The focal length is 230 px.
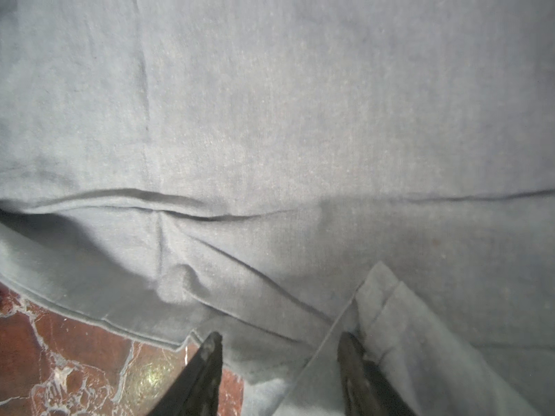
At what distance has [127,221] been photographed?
138 mm

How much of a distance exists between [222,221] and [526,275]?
129 mm

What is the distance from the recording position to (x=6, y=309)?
19.6 centimetres

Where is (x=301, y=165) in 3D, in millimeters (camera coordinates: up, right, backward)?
(18, 11, -108)

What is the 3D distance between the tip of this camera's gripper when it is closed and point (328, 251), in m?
0.04

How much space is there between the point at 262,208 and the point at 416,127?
74 mm

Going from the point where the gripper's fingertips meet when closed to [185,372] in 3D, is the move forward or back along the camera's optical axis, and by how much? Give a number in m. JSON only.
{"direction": "back", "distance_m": 0.023}

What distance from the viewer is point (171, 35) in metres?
0.12

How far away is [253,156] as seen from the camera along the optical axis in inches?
4.51

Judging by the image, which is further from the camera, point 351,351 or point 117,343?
point 117,343

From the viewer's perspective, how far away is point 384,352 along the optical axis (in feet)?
0.31

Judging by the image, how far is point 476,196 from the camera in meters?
0.09

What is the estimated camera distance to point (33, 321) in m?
0.18

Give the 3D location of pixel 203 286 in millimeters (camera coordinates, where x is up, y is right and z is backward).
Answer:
(-40, -40, -126)

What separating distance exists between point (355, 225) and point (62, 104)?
7.58 inches

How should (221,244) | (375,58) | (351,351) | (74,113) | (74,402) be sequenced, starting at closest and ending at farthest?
(351,351), (375,58), (221,244), (74,113), (74,402)

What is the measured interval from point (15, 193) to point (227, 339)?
17.4cm

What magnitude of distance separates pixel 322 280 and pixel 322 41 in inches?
3.98

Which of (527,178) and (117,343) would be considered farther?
(117,343)

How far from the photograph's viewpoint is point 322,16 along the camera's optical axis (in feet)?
0.34

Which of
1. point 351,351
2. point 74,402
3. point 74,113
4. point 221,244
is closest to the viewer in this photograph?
point 351,351

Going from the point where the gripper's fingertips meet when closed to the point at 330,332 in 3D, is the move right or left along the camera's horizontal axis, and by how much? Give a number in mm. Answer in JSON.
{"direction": "right", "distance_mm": 26}

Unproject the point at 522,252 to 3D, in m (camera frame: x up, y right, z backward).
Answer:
(-0.016, 0.093, -0.089)

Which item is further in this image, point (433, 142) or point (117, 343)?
point (117, 343)

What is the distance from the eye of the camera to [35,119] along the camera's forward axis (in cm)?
15.8

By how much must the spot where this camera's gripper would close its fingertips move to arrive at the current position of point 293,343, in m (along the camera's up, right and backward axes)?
(-0.011, 0.009, -0.021)

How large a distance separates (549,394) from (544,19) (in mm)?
127
